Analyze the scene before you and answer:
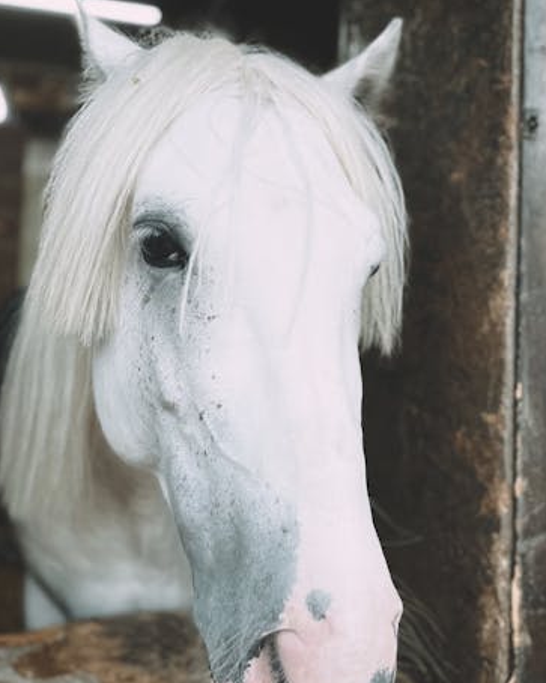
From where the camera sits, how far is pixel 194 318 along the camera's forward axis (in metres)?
0.73

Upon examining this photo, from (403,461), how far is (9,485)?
73cm

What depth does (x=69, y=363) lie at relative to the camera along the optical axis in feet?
3.54

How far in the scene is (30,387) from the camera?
1.17 metres

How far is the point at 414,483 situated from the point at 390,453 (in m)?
0.09

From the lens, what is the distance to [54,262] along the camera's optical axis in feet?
2.80

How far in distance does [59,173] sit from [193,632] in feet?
2.61

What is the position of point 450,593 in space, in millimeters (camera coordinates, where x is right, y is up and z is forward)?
(239, -338, 928)

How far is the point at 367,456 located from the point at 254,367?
544mm

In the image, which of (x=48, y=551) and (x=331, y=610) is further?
(x=48, y=551)

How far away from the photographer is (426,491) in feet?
3.25

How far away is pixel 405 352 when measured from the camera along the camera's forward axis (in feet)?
3.48

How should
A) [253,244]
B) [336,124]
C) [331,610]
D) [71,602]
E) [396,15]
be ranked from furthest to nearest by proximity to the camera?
1. [71,602]
2. [396,15]
3. [336,124]
4. [253,244]
5. [331,610]

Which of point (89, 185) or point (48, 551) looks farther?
point (48, 551)

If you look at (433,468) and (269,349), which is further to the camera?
(433,468)

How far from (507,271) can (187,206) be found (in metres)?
0.39

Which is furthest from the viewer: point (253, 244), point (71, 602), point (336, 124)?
point (71, 602)

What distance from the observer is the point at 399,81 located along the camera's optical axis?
1.09 m

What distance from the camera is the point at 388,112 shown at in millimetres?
1126

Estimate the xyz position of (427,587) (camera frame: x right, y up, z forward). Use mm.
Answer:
(221, -350, 985)

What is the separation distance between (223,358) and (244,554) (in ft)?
0.63

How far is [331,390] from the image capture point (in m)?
0.68

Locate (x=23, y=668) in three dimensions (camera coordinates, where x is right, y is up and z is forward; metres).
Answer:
(-0.37, -0.48, 1.03)
